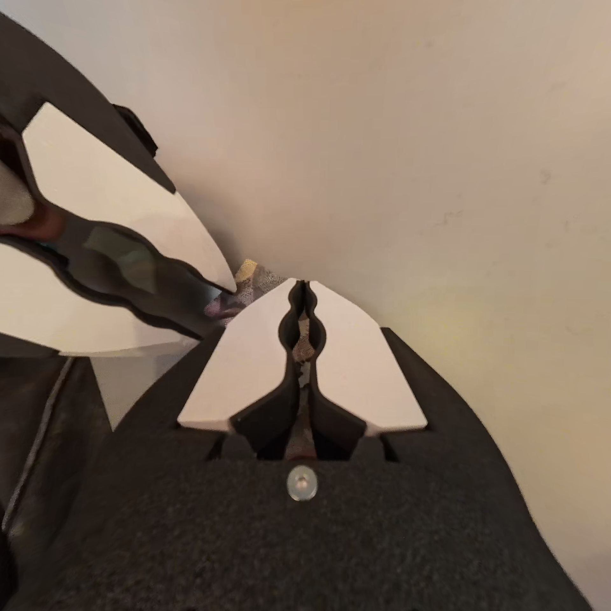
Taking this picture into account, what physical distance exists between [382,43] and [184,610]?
223 millimetres

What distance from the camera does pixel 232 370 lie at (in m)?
0.077

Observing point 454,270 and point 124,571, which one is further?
point 454,270

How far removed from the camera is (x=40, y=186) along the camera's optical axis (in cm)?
8.1

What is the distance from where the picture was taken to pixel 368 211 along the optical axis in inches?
5.65

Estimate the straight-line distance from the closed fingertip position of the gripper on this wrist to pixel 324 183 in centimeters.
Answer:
6.0

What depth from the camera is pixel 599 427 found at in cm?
13.5

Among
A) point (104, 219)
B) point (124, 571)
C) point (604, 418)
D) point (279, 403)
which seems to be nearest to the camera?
point (124, 571)

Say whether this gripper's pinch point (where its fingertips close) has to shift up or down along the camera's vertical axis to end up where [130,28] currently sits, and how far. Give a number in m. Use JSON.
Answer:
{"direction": "up", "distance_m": 0.153}

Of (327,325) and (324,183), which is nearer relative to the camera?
(327,325)

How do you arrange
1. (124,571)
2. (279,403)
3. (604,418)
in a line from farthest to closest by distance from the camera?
(604,418) → (279,403) → (124,571)

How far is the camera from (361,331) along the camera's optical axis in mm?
93

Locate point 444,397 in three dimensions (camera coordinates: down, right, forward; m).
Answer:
(0.025, 0.038, 0.070)

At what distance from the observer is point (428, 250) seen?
0.464ft

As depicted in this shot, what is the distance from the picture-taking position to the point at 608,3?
132mm

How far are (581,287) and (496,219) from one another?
5.7 centimetres

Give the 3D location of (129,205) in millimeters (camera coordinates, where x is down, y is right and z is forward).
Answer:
(-38, -66, 97)

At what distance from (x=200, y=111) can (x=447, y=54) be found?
14.0 centimetres

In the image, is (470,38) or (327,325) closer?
(327,325)

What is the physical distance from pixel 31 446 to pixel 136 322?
146mm

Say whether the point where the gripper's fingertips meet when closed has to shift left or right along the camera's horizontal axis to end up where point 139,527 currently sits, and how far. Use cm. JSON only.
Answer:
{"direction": "left", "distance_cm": 2.7}

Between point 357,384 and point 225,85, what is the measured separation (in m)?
0.178

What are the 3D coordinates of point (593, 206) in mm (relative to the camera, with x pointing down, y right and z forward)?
(-52, 151, 134)

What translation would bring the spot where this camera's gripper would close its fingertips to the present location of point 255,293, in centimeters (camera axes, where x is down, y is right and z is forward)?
(0.4, -2.8, 0.6)

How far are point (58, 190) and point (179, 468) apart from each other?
0.095m

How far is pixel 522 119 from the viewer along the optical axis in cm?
13.7

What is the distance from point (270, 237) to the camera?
0.484 ft
